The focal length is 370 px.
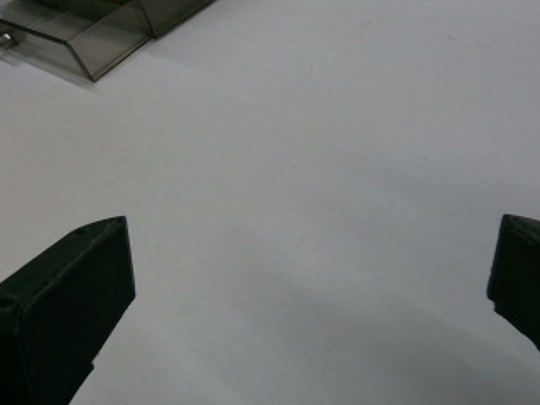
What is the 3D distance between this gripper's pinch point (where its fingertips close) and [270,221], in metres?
0.05

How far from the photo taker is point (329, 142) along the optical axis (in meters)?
0.19

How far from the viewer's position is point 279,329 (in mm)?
130

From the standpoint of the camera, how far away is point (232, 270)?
5.85 inches

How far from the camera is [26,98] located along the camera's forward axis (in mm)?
265

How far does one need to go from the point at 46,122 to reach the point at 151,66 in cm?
7.9

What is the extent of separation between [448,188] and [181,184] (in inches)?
4.89

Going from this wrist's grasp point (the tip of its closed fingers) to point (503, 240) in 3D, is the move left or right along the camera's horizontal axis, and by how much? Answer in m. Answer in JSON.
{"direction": "right", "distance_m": 0.040}

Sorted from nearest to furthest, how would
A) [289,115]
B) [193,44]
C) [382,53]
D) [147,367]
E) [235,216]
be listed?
[147,367]
[235,216]
[289,115]
[382,53]
[193,44]

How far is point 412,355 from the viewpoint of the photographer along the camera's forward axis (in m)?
0.12

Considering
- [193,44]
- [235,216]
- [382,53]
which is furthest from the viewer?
[193,44]

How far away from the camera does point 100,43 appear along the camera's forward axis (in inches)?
10.08

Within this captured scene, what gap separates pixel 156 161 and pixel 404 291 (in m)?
0.14

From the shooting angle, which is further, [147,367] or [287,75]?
[287,75]

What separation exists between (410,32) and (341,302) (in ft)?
0.64

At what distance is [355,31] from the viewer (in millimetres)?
252

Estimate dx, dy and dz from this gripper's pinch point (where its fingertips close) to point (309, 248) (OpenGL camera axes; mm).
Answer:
(5, -12, -37)

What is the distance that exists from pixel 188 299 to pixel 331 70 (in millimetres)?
163

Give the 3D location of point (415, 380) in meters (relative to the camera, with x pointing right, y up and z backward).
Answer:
(0.046, -0.056, -0.113)

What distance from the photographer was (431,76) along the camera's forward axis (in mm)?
208

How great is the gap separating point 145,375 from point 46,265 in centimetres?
7.6

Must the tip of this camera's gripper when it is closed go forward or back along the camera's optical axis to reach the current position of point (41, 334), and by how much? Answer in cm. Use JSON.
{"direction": "back", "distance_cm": 5.2}

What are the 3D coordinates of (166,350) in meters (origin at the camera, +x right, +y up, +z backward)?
(-0.037, -0.053, -0.132)

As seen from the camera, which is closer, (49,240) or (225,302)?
(225,302)

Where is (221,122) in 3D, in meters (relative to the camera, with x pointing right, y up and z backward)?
(-0.027, 0.046, -0.211)

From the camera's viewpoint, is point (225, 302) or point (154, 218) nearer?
point (225, 302)

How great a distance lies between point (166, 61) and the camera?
26.6 centimetres
